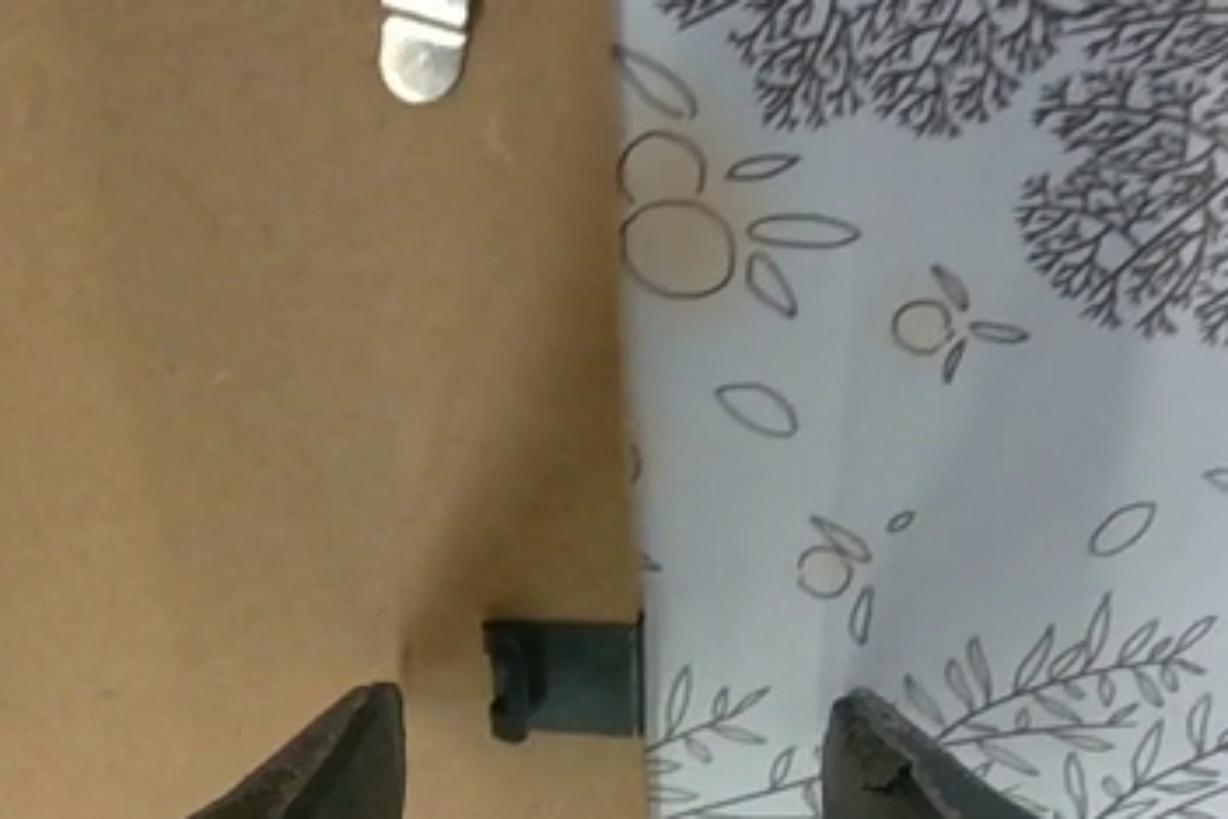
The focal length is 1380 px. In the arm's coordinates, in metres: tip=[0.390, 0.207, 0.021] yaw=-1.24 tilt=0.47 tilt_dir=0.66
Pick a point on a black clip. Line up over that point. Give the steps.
Black clip: pixel (568, 677)
Going straight down, the gripper lands at: (619, 686)
Error right in the image ≈ -0.006 m
Error up in the image ≈ 0.000 m
Image right, in the arm's axes = (cos(yaw), sin(yaw)) = (cos(-1.24), sin(-1.24)) = (0.325, -0.946)
Image up, in the arm's axes = (-sin(yaw), cos(yaw)) = (0.946, 0.325)
Move = error right · image right + error up · image up = -0.006 · (0.325, -0.946) + 0.000 · (0.946, 0.325) = (-0.002, 0.006) m
New position = tip + move = (0.390, 0.207) + (-0.002, 0.006) = (0.388, 0.213) m
Length of the move = √((-0.002)² + 0.006²) = 0.006 m
Lined up before moving (within 0.02 m)? 0.006 < 0.02, so yes
